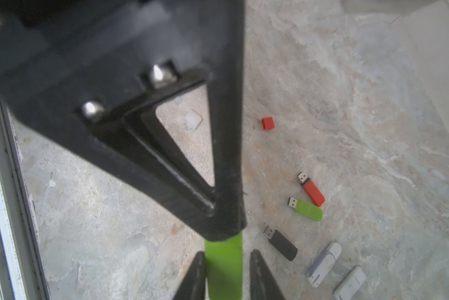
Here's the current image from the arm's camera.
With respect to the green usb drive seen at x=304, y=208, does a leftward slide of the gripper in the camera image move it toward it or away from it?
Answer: Away from it
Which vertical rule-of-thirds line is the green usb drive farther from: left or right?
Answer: Left
